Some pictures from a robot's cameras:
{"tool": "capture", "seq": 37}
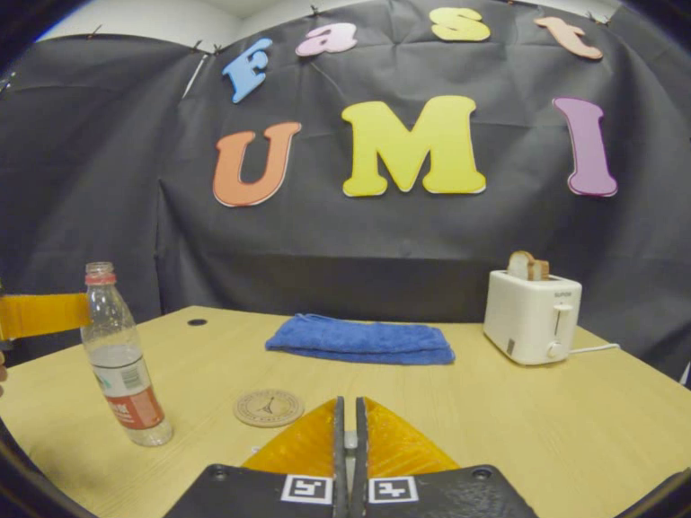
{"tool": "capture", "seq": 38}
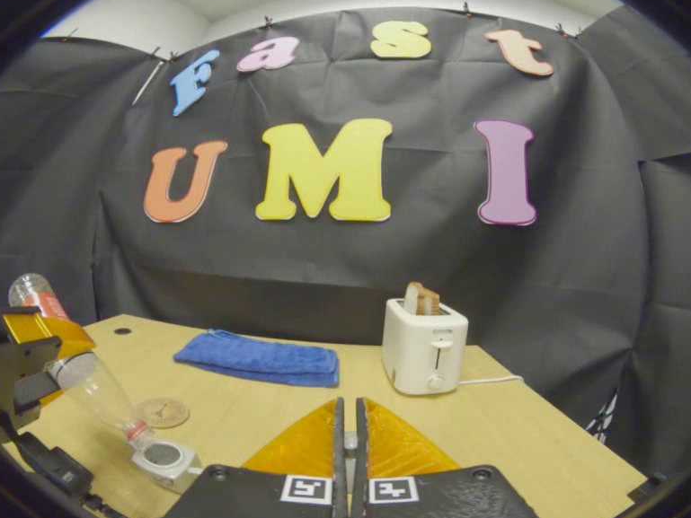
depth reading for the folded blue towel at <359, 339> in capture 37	52.5 cm
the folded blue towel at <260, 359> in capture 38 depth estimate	52.8 cm
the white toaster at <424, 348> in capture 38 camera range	42.4 cm
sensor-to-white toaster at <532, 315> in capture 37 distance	37.9 cm
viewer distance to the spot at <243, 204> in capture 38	73.0 cm
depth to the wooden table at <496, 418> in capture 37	26.5 cm
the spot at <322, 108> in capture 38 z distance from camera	70.2 cm
